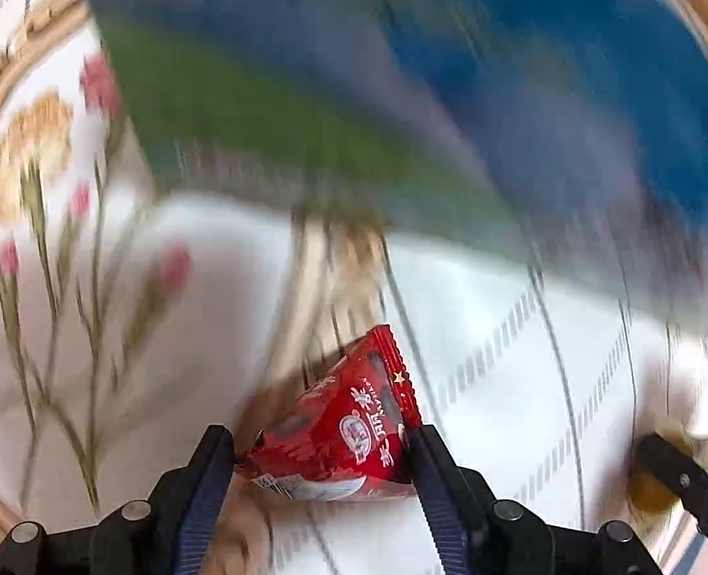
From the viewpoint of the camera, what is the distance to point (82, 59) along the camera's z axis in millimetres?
118

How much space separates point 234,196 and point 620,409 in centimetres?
19.6

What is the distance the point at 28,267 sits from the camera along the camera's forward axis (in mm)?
111

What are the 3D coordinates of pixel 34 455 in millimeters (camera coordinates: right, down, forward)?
(-117, 59, 102)

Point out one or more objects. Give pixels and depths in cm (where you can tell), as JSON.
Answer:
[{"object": "tablecloth", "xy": [498, 394], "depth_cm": 14.3}, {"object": "red packet", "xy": [336, 439], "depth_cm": 9.1}, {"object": "box", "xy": [446, 82]}]

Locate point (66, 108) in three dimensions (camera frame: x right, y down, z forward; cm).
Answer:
(-11.1, -7.6, 11.7)

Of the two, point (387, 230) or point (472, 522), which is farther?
point (387, 230)

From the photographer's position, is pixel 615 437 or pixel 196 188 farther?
pixel 615 437

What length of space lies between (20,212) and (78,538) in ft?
0.40

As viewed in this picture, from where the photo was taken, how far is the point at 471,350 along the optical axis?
142 millimetres

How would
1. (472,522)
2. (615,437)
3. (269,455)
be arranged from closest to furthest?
(472,522)
(269,455)
(615,437)

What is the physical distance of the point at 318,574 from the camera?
127mm

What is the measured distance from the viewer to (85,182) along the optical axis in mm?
118

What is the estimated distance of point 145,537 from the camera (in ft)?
0.20

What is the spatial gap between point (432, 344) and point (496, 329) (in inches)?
1.07

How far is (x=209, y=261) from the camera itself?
12.7 cm

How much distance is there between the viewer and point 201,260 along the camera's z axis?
0.415ft

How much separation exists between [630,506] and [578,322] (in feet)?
0.36
